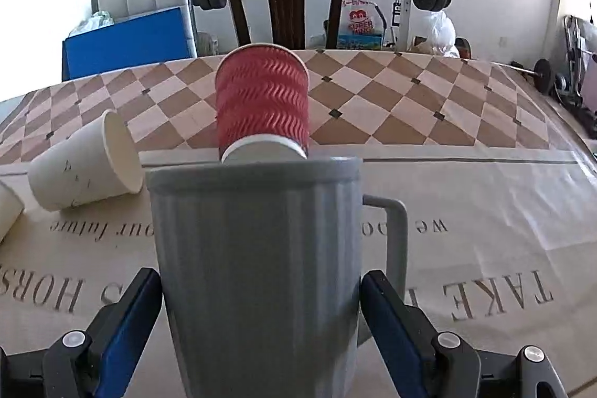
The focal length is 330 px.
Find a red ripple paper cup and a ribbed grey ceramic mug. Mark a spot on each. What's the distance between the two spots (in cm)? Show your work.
Red ripple paper cup: pixel (261, 79), depth ~ 23.7 cm
Ribbed grey ceramic mug: pixel (258, 245), depth ~ 8.4 cm
Difference across the image ~ 9.8 cm
Depth difference = 23.7 - 8.4 = 15.3 cm
Total distance = sqrt(difference across the image**2 + depth difference**2) = sqrt(9.8**2 + 15.3**2) = 18.2 cm
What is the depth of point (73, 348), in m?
0.065
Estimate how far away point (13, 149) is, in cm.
36.5
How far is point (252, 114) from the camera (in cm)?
22.4
